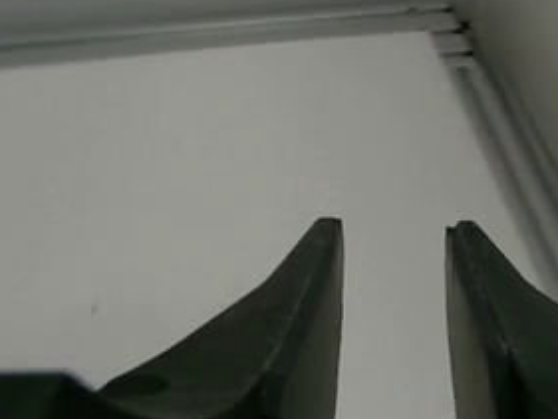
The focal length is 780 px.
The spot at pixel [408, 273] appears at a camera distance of 19.6in.
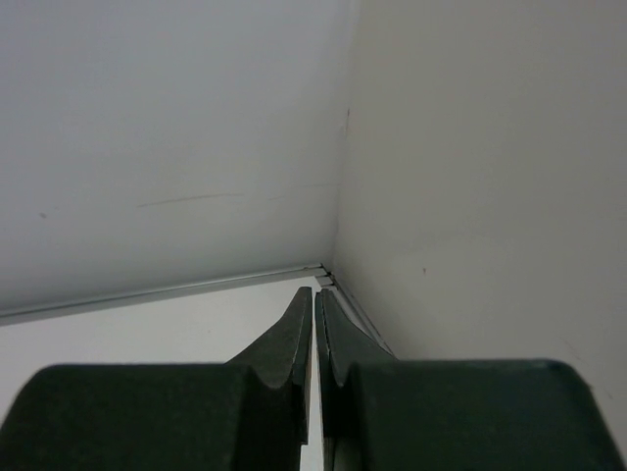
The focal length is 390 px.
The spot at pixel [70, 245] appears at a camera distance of 24.2in.
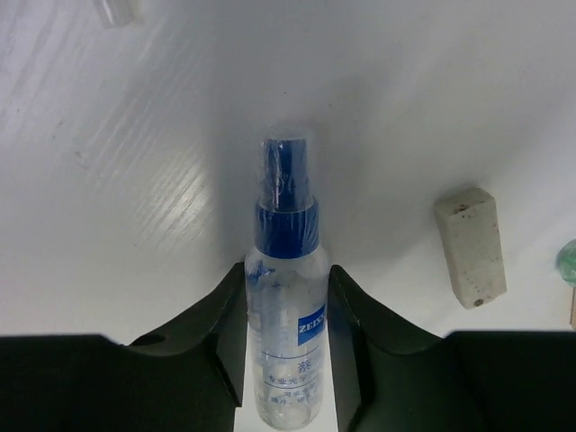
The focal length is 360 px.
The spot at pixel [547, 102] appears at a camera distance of 5.1in.
